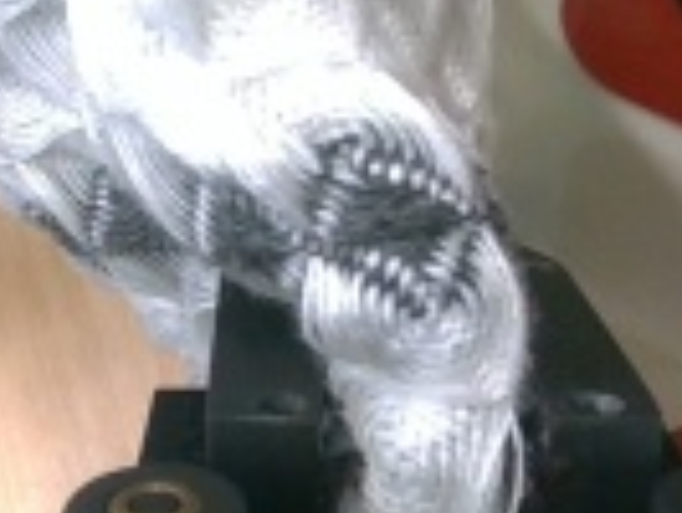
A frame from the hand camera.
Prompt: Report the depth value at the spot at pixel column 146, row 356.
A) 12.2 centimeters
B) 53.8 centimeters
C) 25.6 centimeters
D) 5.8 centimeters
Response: C)

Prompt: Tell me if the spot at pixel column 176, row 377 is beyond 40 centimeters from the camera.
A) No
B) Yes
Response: A)

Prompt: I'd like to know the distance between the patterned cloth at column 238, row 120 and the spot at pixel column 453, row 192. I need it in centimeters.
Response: 1.6 centimeters

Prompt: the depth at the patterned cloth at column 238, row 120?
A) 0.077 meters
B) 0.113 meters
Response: A)

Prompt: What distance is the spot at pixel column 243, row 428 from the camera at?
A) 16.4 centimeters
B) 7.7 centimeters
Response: B)

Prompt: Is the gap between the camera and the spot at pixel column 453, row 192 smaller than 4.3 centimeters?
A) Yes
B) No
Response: B)

